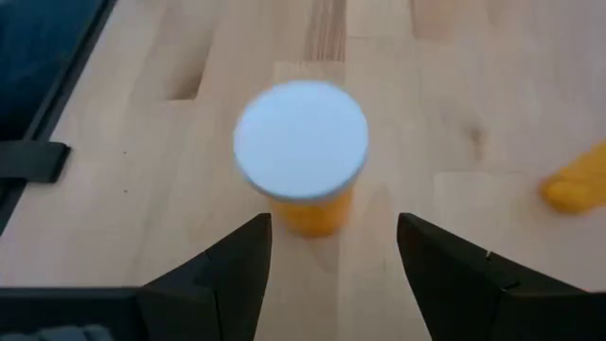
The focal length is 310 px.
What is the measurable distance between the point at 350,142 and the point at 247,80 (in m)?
0.125

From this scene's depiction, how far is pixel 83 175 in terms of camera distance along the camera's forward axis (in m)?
0.178

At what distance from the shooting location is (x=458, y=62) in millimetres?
185

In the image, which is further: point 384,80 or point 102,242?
point 384,80

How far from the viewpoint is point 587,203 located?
133 mm

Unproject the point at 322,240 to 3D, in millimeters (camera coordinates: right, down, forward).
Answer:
(9, 32, 146)

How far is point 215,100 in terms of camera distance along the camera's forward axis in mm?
192

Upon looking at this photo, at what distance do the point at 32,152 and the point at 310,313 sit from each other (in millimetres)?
186

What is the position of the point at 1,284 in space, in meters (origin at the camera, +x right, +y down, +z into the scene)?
(-0.153, 0.057, 0.154)

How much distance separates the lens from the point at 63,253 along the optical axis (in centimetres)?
15.8

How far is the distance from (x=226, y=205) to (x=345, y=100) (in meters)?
0.090

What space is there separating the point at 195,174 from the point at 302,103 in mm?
94

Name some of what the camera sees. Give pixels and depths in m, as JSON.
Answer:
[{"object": "medicine bottle", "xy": [301, 142], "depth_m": 0.096}]

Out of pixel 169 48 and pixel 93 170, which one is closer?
pixel 93 170

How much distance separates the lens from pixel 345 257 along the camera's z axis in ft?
0.465

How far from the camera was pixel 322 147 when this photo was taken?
0.094m

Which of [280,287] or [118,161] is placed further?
[118,161]

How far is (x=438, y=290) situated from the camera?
0.079 m
